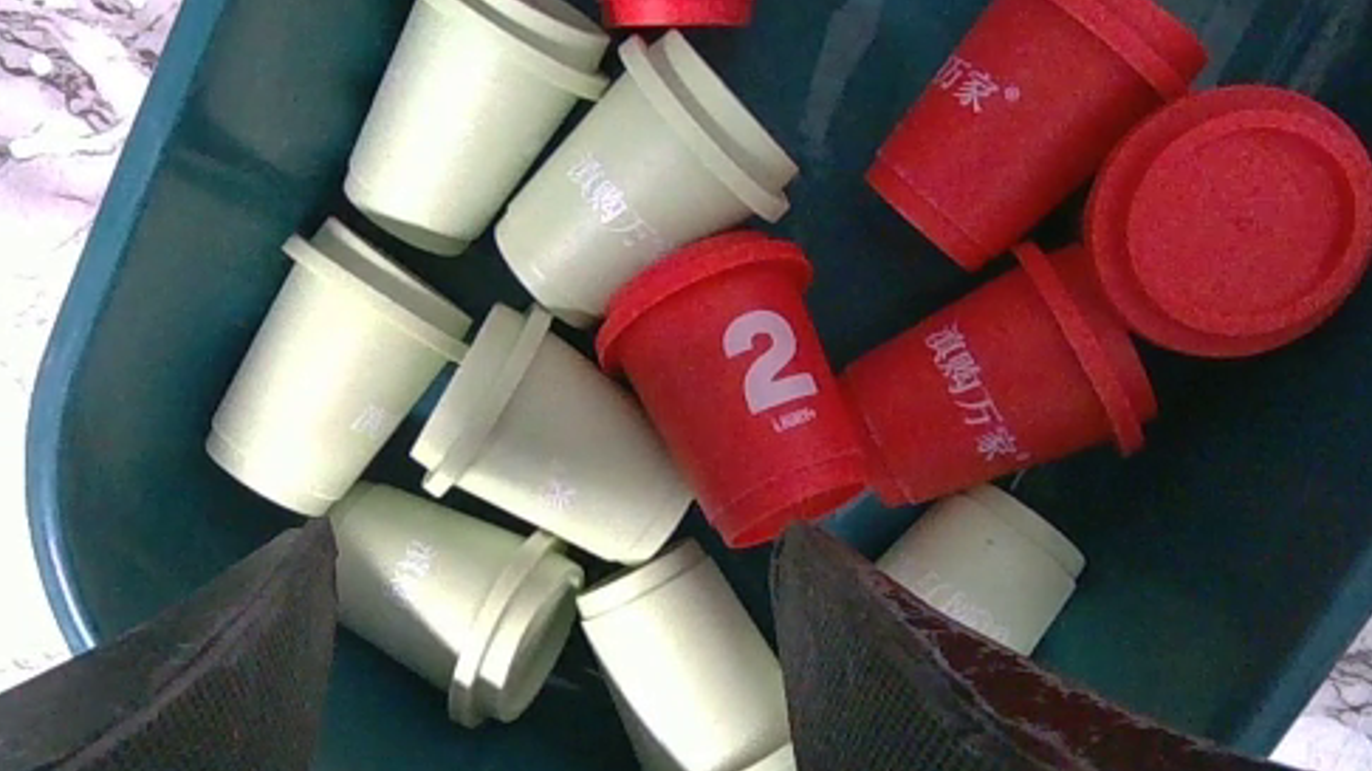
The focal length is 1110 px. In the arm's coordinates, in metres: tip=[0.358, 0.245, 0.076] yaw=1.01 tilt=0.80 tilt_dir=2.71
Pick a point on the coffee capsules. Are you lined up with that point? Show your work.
Coffee capsules: pixel (512, 422)
Where the gripper would land, going straight down: (563, 517)
Error right in the image ≈ -0.007 m
Error up in the image ≈ 0.015 m
Image right, in the arm's axes = (cos(yaw), sin(yaw)) = (cos(1.01), sin(1.01)) = (0.532, 0.847)
Image up, in the arm's axes = (-sin(yaw), cos(yaw)) = (-0.847, 0.532)
Move = error right * image right + error up * image up = -0.007 * (0.532, 0.847) + 0.015 * (-0.847, 0.532) = (-0.016, 0.002) m
Goal = tip + move = (0.358, 0.245) + (-0.016, 0.002) = (0.342, 0.247) m
Length of the move = sqrt((-0.016)^2 + 0.002^2) = 0.016 m
Lined up (within 0.02 m)? 0.016 < 0.02, so yes
